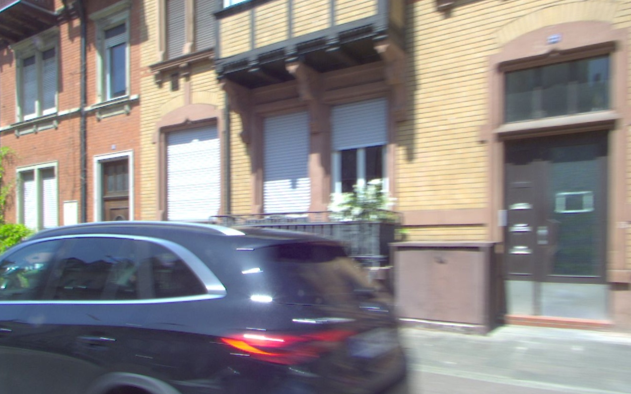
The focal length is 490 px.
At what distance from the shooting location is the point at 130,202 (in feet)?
39.9

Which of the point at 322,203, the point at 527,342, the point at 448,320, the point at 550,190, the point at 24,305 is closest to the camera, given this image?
the point at 24,305

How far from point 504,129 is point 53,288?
670cm

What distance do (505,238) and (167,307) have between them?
6450mm

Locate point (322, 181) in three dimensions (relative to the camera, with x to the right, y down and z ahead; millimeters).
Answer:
(105, -256, 9223)

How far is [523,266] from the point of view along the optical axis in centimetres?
760

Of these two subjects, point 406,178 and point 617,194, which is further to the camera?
point 406,178

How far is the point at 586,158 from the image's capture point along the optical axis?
7.33 m

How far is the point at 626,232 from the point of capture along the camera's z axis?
268 inches

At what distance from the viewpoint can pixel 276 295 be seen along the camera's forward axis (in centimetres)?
236

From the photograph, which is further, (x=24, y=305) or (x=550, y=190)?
(x=550, y=190)

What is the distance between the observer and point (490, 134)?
25.5 feet

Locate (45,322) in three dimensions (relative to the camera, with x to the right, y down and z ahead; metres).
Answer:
(-1.60, 0.71, 2.77)

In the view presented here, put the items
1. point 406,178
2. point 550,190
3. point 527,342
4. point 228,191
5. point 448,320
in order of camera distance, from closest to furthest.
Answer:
point 527,342 < point 448,320 < point 550,190 < point 406,178 < point 228,191

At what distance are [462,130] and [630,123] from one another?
7.08ft

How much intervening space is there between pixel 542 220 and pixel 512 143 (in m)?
1.20

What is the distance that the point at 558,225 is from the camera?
7374 millimetres

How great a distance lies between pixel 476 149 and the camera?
25.9ft

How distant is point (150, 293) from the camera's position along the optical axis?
2.60 meters

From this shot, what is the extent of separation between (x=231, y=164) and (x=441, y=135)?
4.40 m

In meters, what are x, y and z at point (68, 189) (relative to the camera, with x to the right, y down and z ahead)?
(-6.71, -0.21, 13.10)

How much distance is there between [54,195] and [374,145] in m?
9.80
